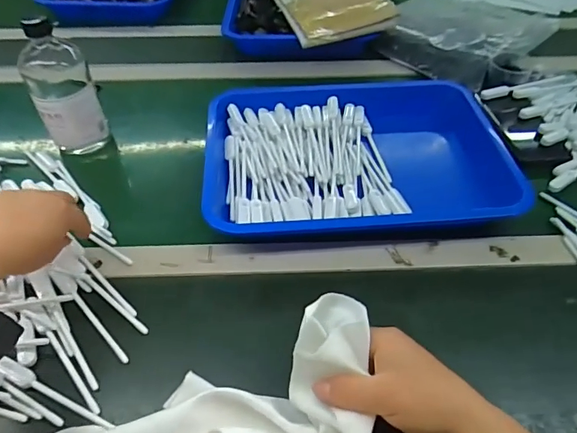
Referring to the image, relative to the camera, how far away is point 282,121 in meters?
0.61

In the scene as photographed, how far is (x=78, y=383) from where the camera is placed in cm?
38.7

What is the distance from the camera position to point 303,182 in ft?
1.77

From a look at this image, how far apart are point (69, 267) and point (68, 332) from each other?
0.245 feet

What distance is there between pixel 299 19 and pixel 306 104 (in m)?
0.21

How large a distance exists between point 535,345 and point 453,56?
48.1cm

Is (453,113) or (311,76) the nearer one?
(453,113)

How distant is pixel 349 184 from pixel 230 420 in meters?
0.30

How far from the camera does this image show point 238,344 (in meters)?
0.41

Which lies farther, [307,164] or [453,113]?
[453,113]

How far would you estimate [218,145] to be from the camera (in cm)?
58.6

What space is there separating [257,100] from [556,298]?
439 millimetres

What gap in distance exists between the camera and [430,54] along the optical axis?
2.397ft

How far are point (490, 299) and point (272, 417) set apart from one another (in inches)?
10.03

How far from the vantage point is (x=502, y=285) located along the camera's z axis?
0.46 meters

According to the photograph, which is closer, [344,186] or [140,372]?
[140,372]

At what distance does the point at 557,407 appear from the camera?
1.241 ft

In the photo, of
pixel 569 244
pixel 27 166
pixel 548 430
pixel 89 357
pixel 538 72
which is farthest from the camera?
pixel 538 72

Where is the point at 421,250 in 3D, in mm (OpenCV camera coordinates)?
(146, 37, 487)

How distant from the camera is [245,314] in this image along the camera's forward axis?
43.4cm

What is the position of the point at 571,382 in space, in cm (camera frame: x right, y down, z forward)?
(25.0, 14.6, 39.3)

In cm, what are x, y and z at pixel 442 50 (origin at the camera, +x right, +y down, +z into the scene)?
(24.9, -27.0, 72.2)

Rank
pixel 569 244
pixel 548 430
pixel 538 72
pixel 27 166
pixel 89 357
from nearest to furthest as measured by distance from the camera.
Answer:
1. pixel 548 430
2. pixel 89 357
3. pixel 569 244
4. pixel 27 166
5. pixel 538 72
